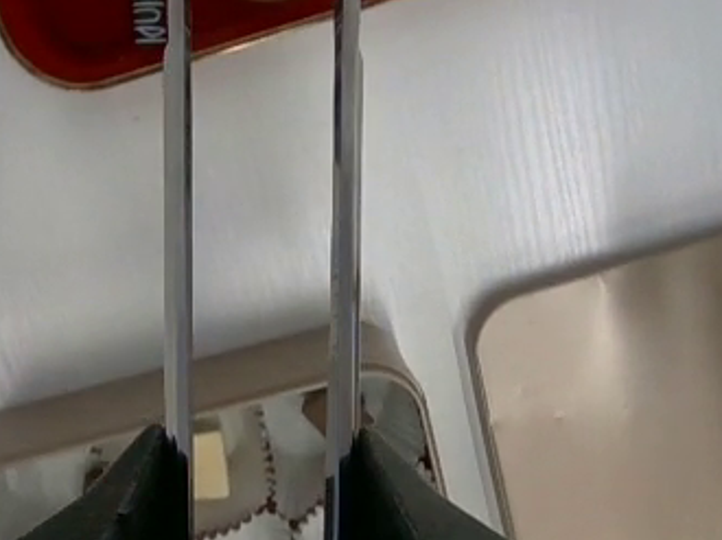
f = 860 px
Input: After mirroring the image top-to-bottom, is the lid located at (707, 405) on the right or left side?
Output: Right.
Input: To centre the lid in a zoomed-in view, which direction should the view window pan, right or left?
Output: Right.
